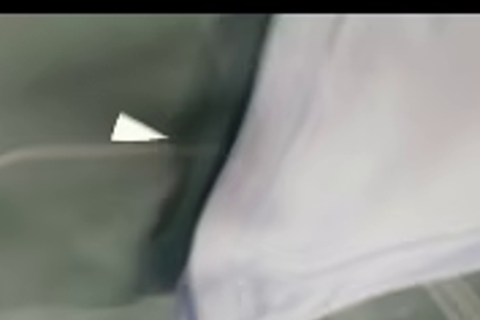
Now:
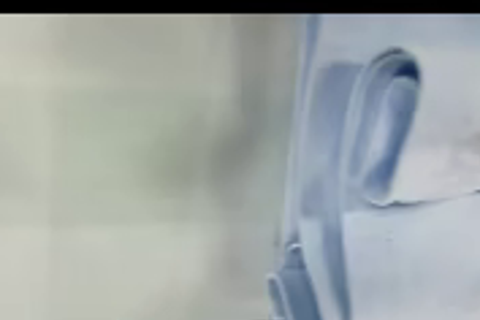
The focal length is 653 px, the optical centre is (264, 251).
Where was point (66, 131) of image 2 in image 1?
out of view
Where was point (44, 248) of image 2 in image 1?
out of view
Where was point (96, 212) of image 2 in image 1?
out of view
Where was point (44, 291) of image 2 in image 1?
out of view
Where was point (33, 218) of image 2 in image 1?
out of view
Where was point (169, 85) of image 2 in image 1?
out of view
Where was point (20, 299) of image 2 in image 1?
out of view
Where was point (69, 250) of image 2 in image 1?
out of view
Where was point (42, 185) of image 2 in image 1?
out of view
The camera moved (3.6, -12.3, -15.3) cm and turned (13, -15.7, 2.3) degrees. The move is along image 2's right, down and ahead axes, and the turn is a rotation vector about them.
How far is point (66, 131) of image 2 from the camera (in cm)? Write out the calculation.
In image 1: out of view, so can't triangulate
Depth by eye ≈ 16.9 cm
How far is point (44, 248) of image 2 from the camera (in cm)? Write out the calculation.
In image 1: out of view, so can't triangulate
Depth by eye ≈ 18.5 cm
